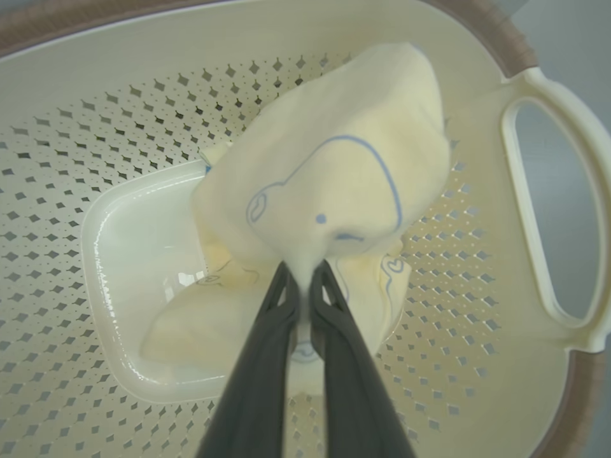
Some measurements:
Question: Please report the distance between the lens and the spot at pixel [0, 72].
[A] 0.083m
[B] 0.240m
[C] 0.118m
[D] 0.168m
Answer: C

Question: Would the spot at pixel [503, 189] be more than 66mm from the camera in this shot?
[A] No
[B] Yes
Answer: B

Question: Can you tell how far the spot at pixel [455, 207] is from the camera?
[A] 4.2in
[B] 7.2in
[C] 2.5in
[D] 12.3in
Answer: B

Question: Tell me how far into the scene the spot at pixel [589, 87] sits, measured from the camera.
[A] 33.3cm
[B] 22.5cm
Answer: A

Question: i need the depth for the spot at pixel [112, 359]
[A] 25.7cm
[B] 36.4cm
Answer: A

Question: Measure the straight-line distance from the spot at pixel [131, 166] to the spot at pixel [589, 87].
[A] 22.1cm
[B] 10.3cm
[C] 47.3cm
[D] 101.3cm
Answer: C

